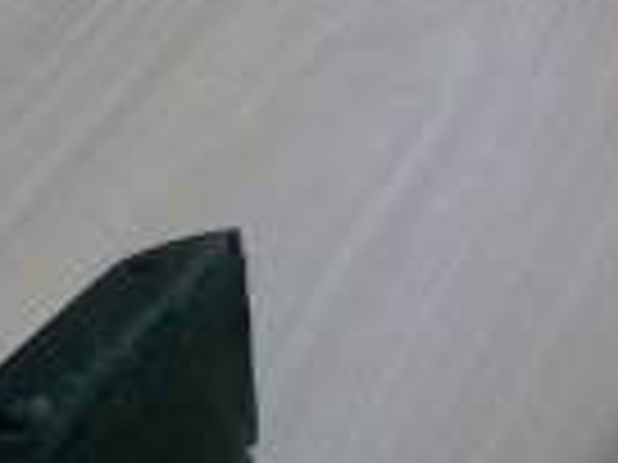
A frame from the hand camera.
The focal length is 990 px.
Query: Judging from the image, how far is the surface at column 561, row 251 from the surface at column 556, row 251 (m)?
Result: approximately 0.001 m
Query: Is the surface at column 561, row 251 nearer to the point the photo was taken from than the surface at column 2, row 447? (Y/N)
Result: N
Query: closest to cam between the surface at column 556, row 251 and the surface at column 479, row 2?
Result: the surface at column 556, row 251
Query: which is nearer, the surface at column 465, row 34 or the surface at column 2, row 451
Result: the surface at column 2, row 451
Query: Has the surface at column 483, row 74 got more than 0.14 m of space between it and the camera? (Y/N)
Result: Y
